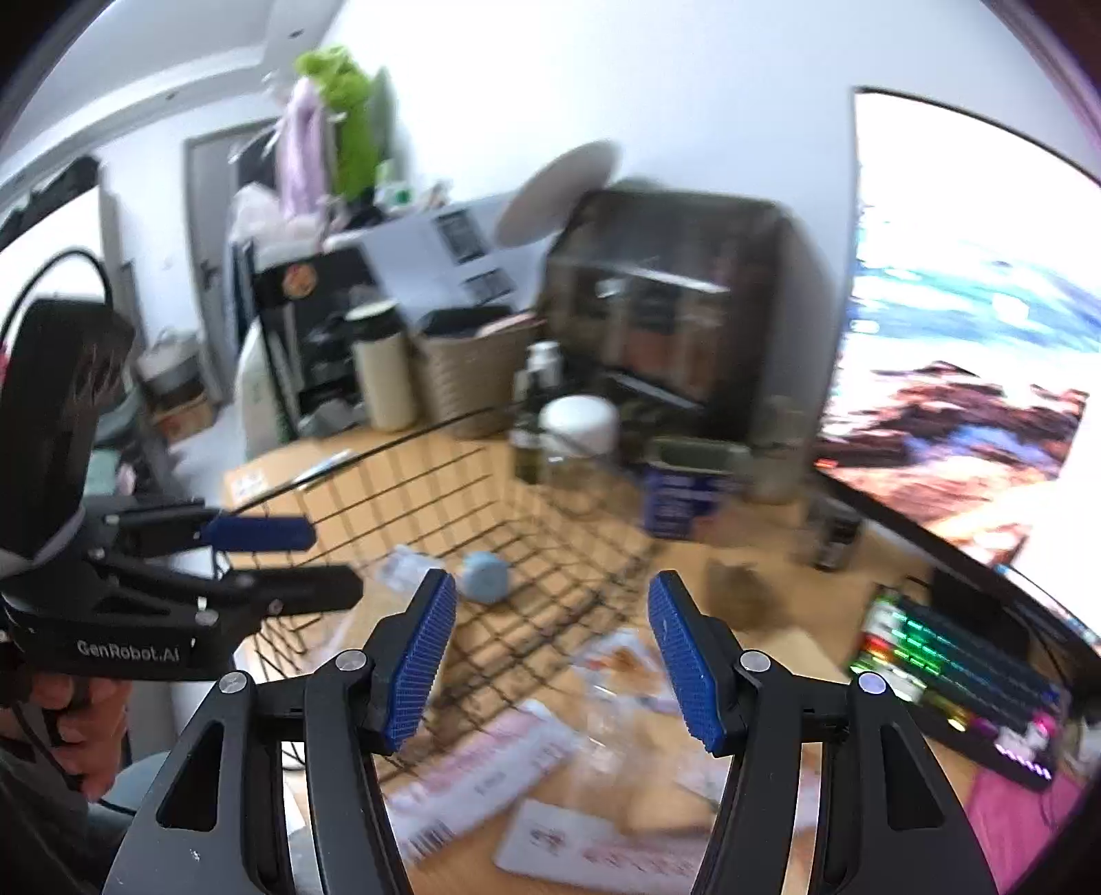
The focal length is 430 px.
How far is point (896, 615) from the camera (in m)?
0.259
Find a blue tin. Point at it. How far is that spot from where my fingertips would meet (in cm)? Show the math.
Where the fingertips would meet: at (552, 580), depth ≈ 12.9 cm
Blue tin: at (689, 474), depth ≈ 35.4 cm
Ahead = object depth − fingertip depth = 35.4 − 12.9 = 22.5 cm
Right of the fingertips ≈ 12.0 cm
Down from the fingertips ≈ -2.8 cm
Total distance = √(ahead² + right² + down²) = √(22.5² + 12.0² + (-2.8)²) = 25.7 cm
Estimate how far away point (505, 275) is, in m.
0.602
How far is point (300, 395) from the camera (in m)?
0.742
